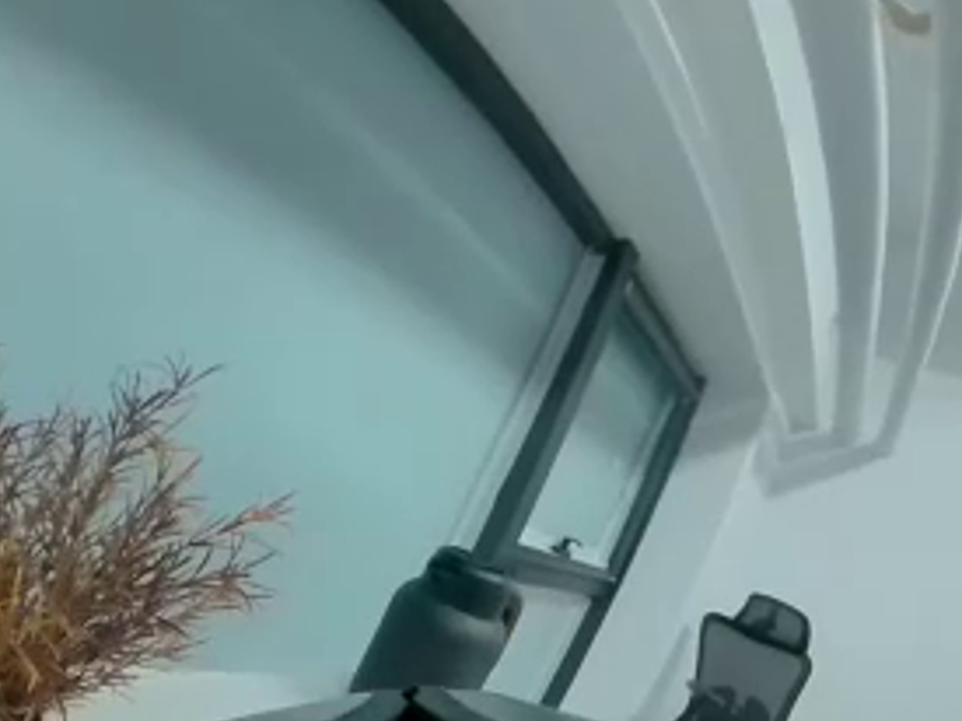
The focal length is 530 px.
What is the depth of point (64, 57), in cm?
52.4
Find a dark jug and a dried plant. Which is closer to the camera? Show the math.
Dark jug: at (435, 621), depth ~ 52.2 cm
Dried plant: at (33, 540), depth ~ 22.7 cm
Comparison: 22.7 < 52.2
Closer: dried plant
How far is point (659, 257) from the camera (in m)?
1.29
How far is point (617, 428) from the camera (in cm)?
171.2
